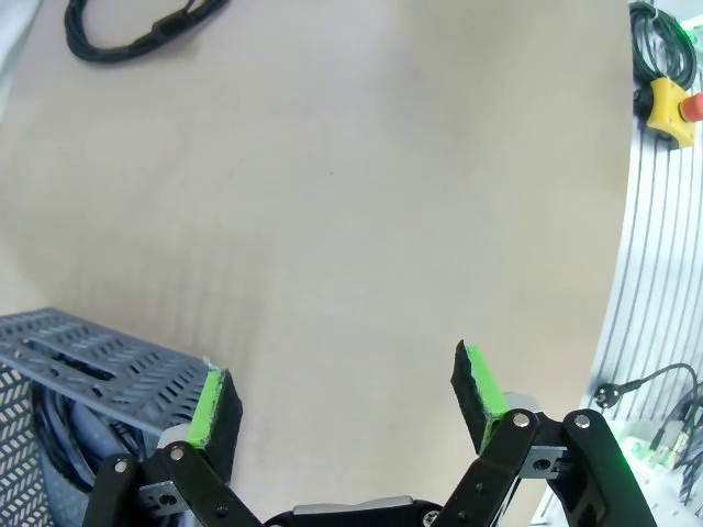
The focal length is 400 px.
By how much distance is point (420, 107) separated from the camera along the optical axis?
0.916 feet

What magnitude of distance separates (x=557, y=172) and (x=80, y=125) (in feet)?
1.315

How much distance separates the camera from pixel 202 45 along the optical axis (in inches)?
10.52

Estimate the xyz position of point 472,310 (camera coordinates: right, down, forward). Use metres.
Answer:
(0.091, 0.031, 0.296)

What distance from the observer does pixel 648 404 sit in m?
0.463

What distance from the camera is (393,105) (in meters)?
0.279

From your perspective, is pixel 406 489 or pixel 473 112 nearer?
pixel 473 112

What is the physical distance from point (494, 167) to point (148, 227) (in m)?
0.270

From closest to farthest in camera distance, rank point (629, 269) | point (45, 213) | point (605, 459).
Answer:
point (605, 459), point (45, 213), point (629, 269)

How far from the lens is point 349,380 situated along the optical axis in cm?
29.7

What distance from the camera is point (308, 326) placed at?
0.957 ft

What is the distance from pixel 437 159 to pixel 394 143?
34mm

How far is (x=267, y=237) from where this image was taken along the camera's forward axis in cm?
28.4

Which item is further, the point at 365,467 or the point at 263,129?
the point at 365,467

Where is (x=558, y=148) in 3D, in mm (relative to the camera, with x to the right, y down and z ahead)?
(167, -99, 286)

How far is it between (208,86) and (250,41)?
0.160 ft

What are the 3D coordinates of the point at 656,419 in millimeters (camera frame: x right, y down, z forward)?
(477, 237, 466)

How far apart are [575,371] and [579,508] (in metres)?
0.270

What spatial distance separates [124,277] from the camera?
0.283m

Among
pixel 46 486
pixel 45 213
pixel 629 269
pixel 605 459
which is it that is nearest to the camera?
pixel 605 459

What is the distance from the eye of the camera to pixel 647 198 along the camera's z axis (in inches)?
17.23

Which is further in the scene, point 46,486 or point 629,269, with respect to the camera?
point 629,269

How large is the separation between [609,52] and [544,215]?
0.184 metres
